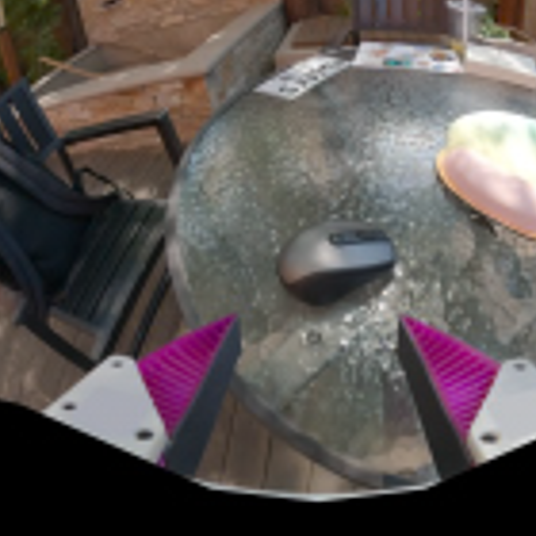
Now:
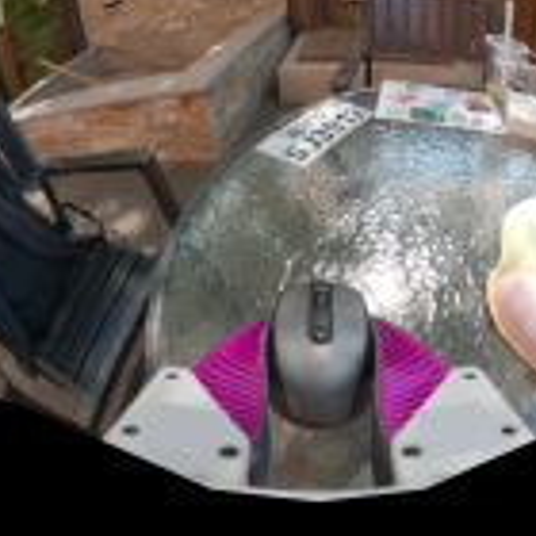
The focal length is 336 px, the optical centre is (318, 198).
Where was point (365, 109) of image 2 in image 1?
[344, 60]
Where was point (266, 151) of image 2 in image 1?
[261, 90]
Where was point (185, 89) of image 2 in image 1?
[188, 73]
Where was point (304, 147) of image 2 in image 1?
[293, 86]
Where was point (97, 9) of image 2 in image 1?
[97, 7]
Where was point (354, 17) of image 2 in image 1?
[346, 5]
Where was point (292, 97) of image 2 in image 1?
hidden
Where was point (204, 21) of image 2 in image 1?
[202, 14]
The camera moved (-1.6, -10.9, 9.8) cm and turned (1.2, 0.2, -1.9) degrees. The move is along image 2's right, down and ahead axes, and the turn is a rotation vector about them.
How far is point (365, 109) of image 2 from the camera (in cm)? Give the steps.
Same point in image 1: (344, 60)
Lens distortion: too large to triangulate
Depth by eye ≈ 51.9 cm
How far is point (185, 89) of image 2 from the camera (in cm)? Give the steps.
Same point in image 1: (188, 73)
Lens distortion: too large to triangulate
Depth by eye ≈ 146.5 cm
